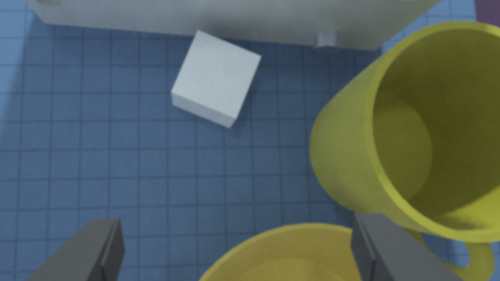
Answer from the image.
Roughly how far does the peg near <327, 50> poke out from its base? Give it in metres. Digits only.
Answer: 0.010
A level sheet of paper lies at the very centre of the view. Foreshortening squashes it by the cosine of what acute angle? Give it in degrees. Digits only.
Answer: 10
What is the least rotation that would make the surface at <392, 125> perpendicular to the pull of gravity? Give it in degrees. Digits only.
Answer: 0
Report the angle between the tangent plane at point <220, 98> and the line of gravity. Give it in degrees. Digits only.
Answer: 90
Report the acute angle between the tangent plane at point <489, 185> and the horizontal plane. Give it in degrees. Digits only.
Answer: 87
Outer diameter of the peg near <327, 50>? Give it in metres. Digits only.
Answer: 0.017
